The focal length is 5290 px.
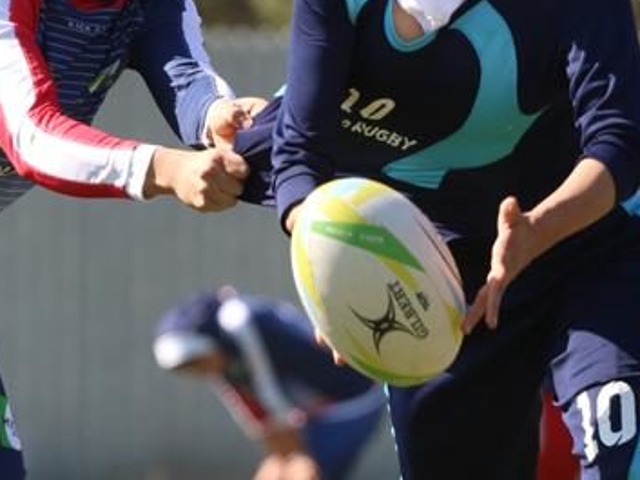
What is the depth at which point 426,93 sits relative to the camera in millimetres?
12559

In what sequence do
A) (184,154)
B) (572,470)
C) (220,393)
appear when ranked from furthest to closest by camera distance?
(220,393), (572,470), (184,154)

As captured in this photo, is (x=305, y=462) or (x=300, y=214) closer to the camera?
(x=300, y=214)

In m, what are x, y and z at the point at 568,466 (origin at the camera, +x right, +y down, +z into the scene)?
(1.22, 1.12, 26.12)

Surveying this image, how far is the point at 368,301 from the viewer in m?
11.7

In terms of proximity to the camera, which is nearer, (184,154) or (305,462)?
(184,154)

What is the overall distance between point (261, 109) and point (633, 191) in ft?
3.77

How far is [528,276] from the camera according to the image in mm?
12880

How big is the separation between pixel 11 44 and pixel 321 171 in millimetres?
806

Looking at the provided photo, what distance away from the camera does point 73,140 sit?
11.8 metres

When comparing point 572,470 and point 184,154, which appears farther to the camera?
point 572,470

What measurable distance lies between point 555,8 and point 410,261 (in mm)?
1030

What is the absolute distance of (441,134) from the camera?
1271 centimetres

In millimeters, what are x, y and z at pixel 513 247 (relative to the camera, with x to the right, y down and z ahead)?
(421, 16, 11488)

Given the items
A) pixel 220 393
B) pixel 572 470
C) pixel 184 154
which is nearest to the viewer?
pixel 184 154

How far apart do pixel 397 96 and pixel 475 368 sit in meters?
0.76

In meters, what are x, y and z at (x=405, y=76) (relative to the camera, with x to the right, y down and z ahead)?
(0.20, -0.39, 12.53)

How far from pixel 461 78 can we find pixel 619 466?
3.43 ft

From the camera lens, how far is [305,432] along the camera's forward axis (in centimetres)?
3077

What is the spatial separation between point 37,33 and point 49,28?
0.14 meters

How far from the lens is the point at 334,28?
12.5 meters

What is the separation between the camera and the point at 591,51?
12.3 meters

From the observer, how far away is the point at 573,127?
42.1ft
